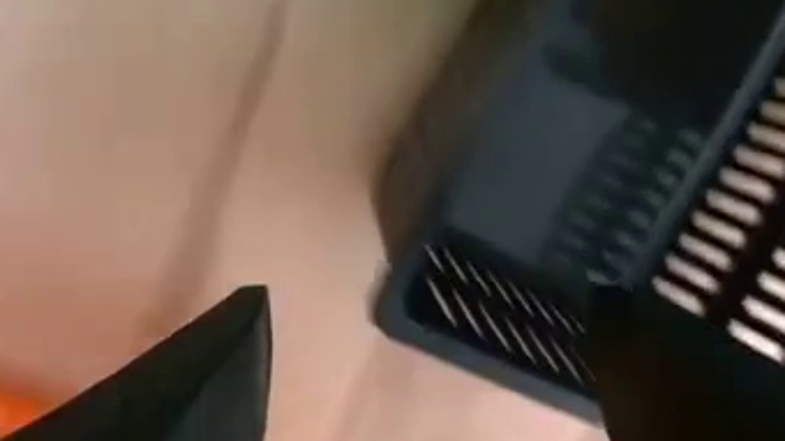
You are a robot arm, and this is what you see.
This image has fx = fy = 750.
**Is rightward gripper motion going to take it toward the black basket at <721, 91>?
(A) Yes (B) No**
(A)

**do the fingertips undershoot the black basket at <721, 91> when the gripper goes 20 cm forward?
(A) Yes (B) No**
(B)

